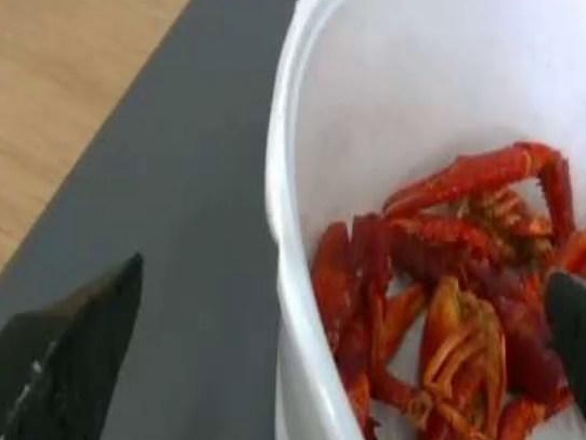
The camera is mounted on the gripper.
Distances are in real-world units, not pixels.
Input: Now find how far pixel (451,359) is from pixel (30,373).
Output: 123mm
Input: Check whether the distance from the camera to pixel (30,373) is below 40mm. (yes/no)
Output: No
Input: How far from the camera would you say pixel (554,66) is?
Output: 206mm
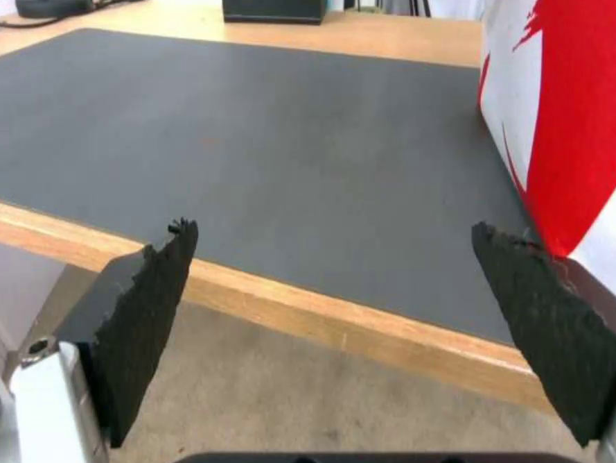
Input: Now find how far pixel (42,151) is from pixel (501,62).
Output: 457mm
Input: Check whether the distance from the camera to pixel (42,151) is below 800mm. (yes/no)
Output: Yes
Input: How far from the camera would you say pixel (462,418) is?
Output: 972mm
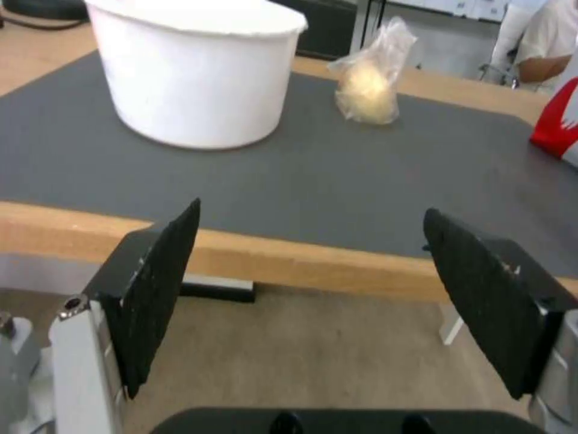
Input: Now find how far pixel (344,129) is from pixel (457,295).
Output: 314mm
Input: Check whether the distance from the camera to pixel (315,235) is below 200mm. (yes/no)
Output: No
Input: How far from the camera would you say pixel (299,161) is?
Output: 317mm
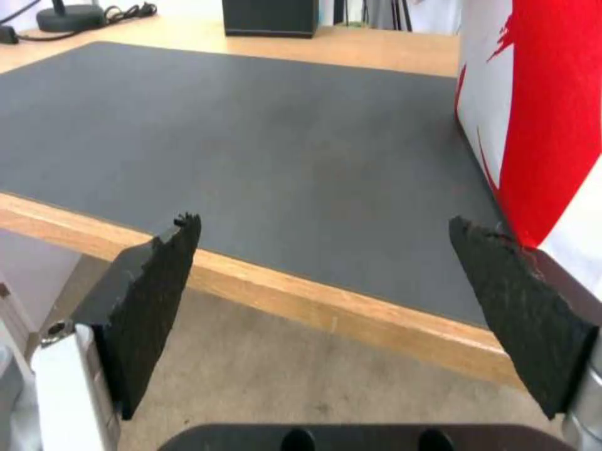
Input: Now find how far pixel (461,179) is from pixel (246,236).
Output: 226mm
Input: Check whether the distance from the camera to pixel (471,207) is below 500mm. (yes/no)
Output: Yes
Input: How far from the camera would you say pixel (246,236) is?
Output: 259mm
